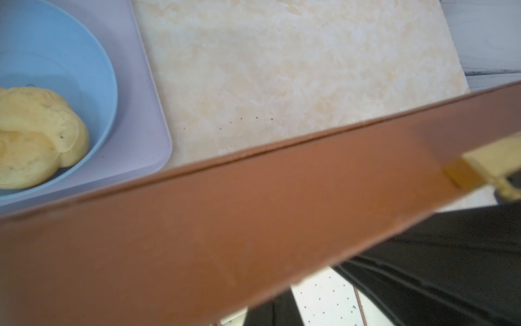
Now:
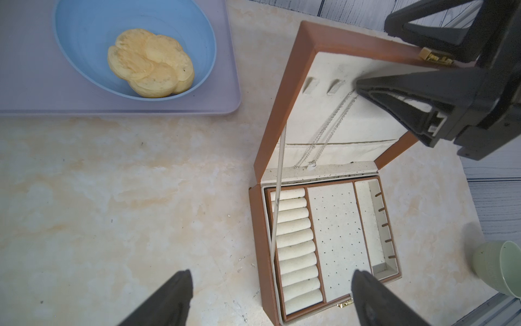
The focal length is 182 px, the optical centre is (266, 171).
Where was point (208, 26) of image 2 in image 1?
[99, 48]
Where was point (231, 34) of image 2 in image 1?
[145, 48]
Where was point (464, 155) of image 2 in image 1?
moved
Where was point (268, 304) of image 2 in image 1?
out of view
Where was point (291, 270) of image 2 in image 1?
out of view
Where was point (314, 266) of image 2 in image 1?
out of view
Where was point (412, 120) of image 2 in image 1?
moved
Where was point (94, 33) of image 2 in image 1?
out of view
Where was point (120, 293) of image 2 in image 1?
out of view
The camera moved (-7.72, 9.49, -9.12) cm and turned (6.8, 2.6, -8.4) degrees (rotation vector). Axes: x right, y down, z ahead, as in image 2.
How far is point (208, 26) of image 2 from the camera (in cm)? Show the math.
In image 1: (99, 48)
Lens distortion: small, but non-square pixels can throw off triangulation
Depth by eye: about 29.8 cm
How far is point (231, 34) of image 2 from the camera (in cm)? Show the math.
In image 1: (145, 48)
Lens distortion: small, but non-square pixels can throw off triangulation
Depth by eye: about 32.9 cm
